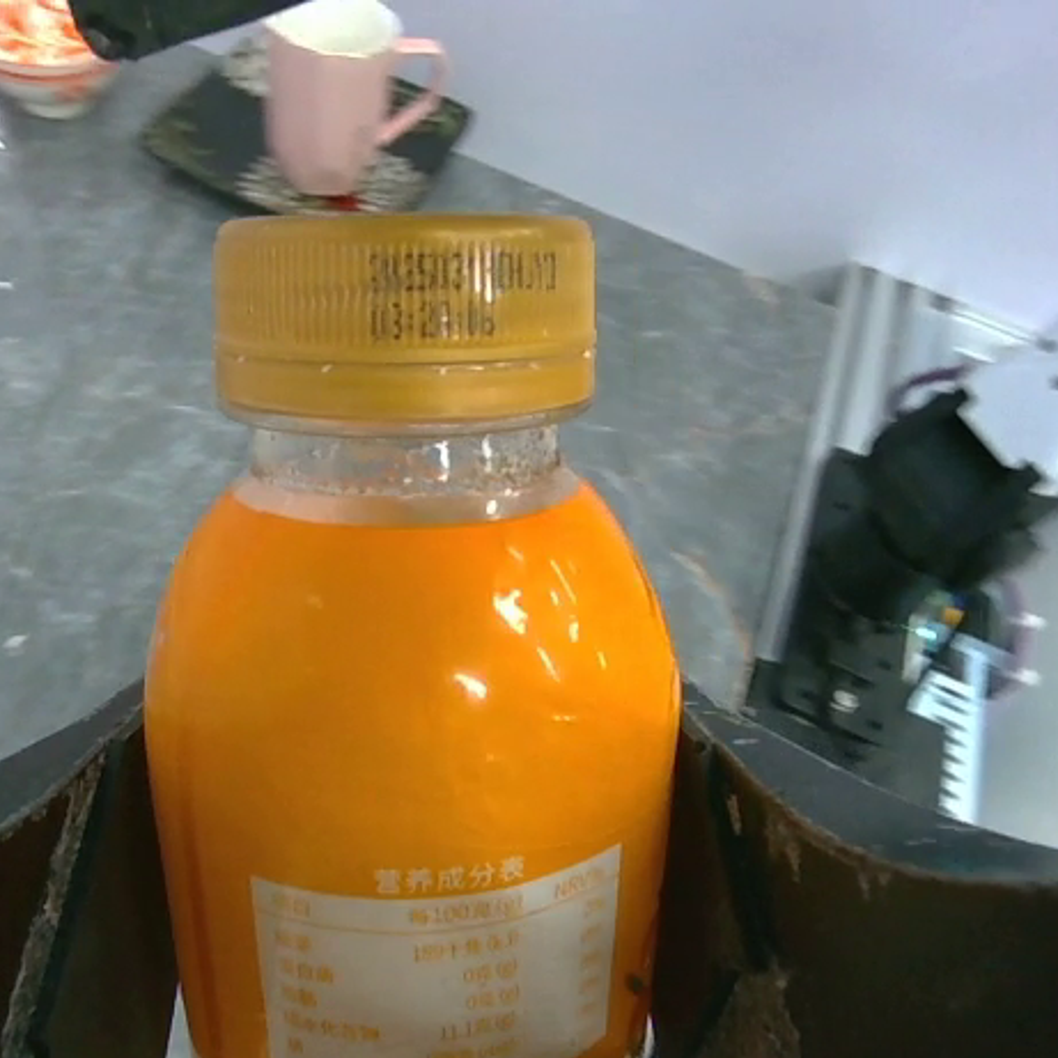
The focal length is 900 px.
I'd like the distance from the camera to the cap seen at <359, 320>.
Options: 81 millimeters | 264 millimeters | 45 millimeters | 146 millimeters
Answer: 81 millimeters
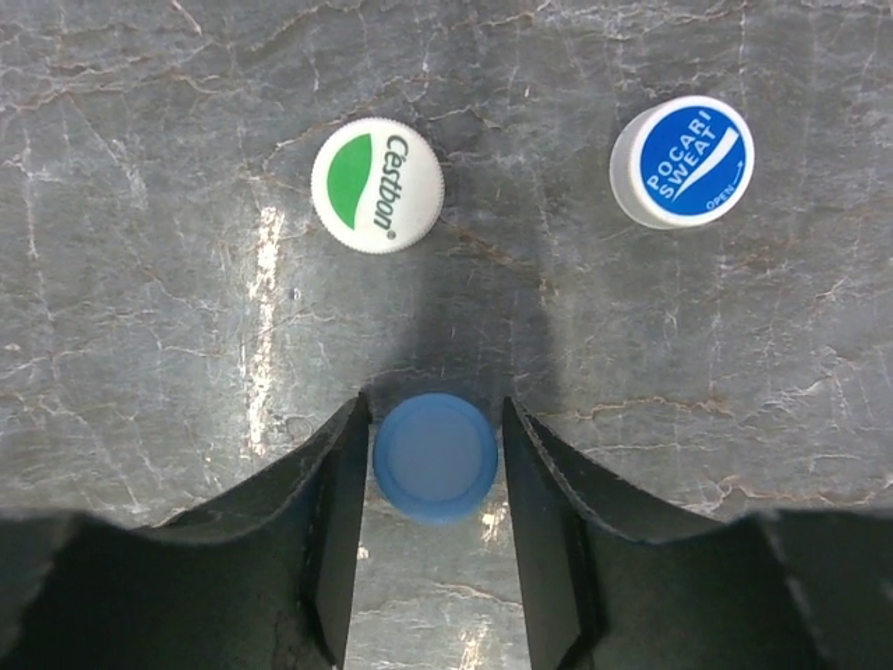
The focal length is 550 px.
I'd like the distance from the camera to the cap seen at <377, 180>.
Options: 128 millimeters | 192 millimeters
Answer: 128 millimeters
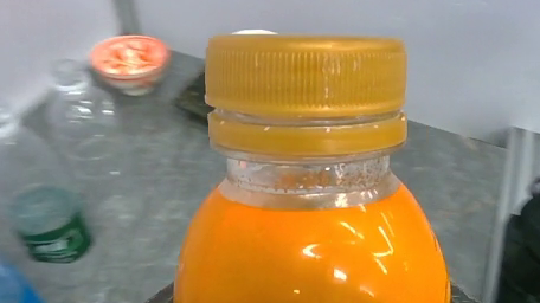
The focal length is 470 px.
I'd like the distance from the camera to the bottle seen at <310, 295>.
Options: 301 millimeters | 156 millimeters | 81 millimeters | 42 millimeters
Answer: 81 millimeters
